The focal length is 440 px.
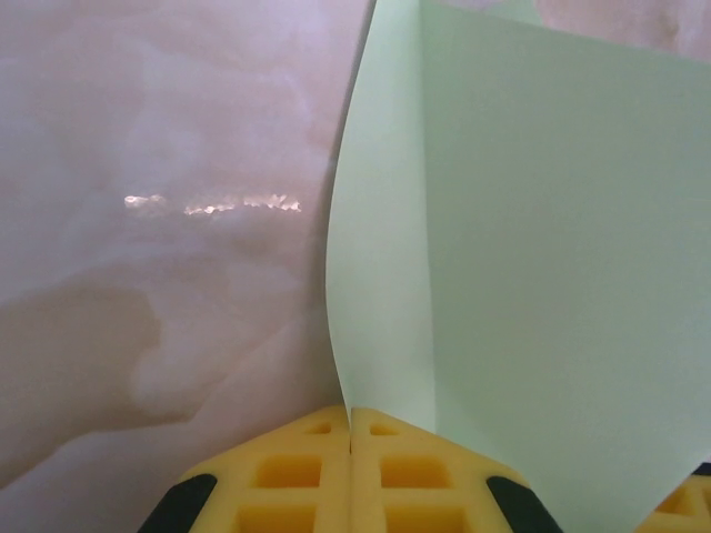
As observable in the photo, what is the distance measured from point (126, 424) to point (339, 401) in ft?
0.14

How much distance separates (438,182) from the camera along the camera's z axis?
91 mm

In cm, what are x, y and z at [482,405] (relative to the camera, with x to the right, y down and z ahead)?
(2.8, 2.8, 9.1)

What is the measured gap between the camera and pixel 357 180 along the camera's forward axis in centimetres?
8.8

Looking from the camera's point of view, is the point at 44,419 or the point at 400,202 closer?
the point at 44,419

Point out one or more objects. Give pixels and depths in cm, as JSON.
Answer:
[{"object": "slim pale green paper plane", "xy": [533, 244], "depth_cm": 7.8}]

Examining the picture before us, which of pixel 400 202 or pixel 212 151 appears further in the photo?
pixel 400 202

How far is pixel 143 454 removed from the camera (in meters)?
0.07

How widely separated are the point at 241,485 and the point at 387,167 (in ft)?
0.21

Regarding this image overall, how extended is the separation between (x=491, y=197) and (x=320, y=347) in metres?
0.04

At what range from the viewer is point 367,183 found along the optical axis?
89mm

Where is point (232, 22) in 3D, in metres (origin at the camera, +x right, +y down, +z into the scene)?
(-0.019, -0.040, 0.070)

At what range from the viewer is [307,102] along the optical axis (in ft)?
0.26

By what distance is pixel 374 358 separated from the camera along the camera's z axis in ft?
0.31

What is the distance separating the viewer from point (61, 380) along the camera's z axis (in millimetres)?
65

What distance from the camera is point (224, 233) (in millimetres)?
75
